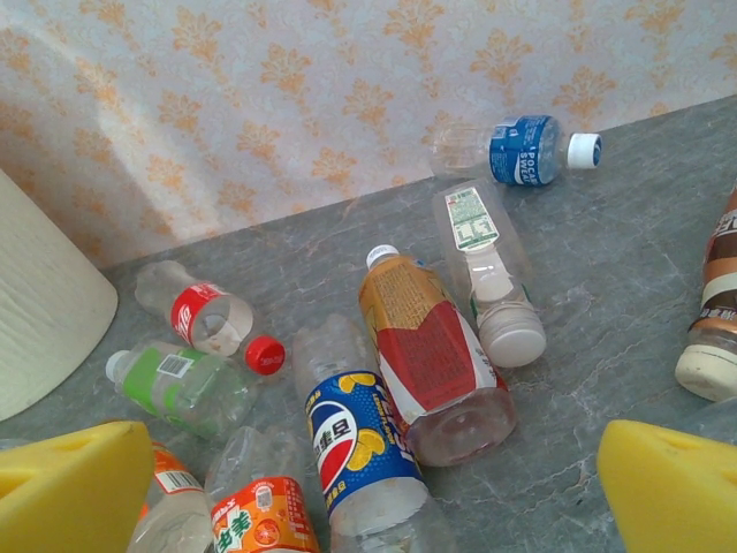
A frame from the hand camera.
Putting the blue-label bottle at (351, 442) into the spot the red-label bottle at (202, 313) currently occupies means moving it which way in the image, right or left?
left
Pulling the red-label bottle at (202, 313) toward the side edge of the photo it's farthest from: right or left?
right
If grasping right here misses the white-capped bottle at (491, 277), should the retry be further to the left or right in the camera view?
right
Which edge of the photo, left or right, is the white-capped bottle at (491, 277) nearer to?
right
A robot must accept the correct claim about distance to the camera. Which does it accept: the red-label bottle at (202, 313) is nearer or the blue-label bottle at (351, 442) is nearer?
the blue-label bottle is nearer
